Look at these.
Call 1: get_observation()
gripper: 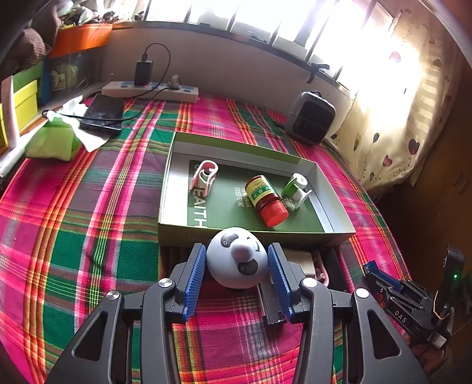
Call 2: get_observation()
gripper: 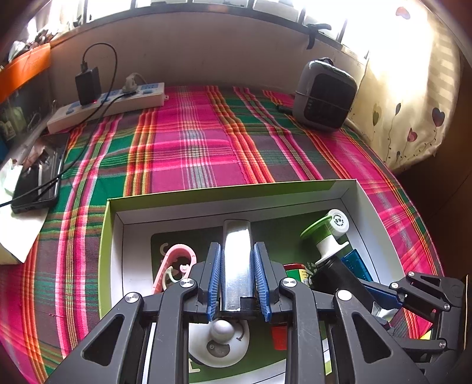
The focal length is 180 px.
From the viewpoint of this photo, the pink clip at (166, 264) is 0.11 meters away.
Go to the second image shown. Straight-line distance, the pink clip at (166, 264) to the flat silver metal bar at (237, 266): 0.05 meters.
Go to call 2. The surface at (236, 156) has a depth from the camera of 0.21 meters.
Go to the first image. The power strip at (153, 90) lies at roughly 0.35 meters from the camera.
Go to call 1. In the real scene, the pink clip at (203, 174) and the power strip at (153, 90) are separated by 0.31 meters, point to point.
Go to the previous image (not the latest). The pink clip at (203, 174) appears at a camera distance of 0.21 meters.
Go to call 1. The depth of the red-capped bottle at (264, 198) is 0.20 meters.
